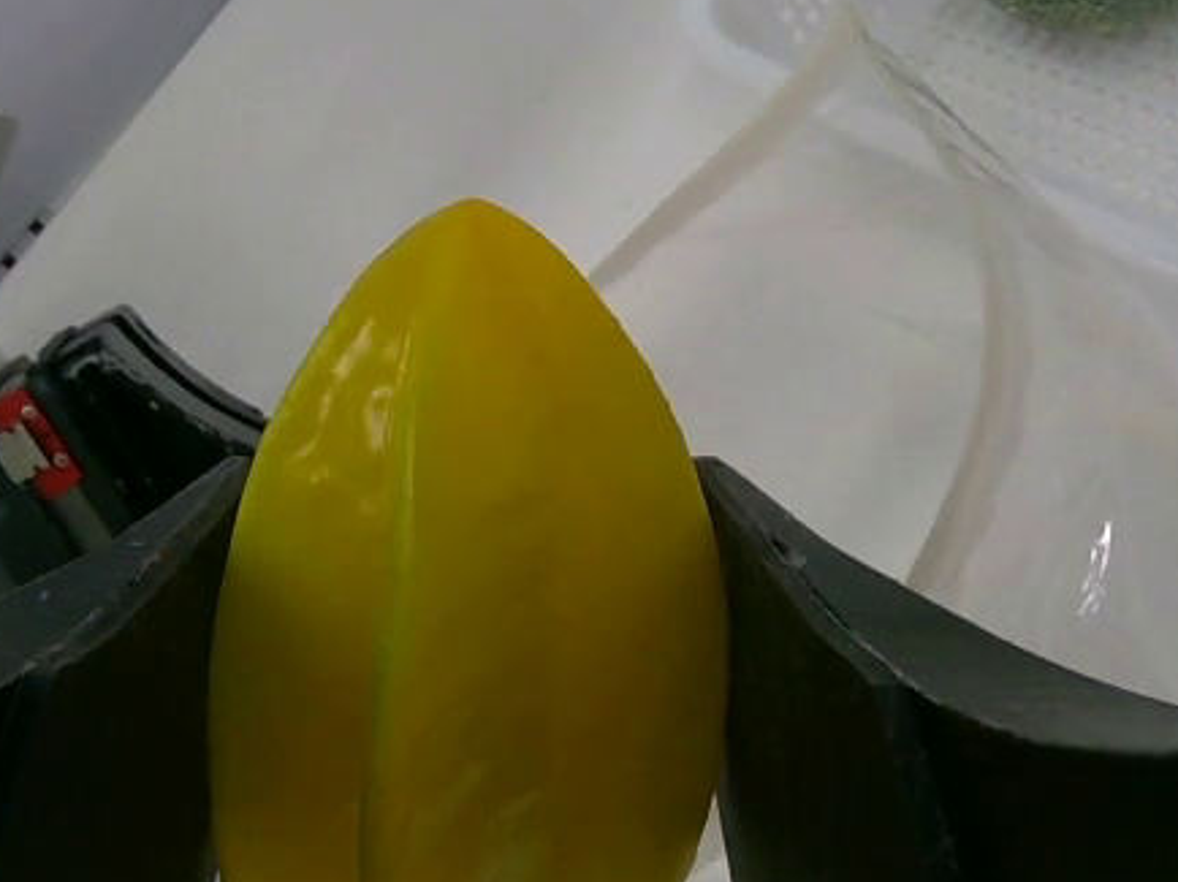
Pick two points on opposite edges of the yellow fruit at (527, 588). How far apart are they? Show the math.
Physical size ≈ 5.5 cm
Opposite edges: (223, 588), (720, 588)
Size in pixels = 720 - 223 = 497 px
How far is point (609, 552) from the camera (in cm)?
11.0
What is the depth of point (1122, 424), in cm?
38.1
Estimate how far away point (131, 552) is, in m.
0.104
